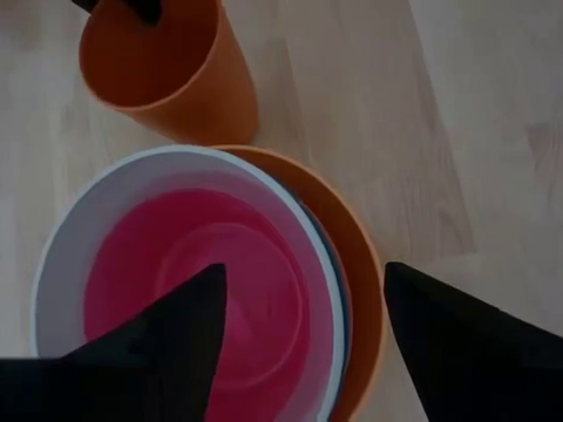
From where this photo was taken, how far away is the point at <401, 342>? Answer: 3.8 inches
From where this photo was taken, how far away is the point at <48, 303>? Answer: 7.2 inches
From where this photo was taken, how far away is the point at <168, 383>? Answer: 2.4 inches
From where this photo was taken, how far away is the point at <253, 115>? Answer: 9.9 inches
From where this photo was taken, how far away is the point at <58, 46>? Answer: 13.0 inches
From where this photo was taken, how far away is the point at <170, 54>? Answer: 8.9 inches
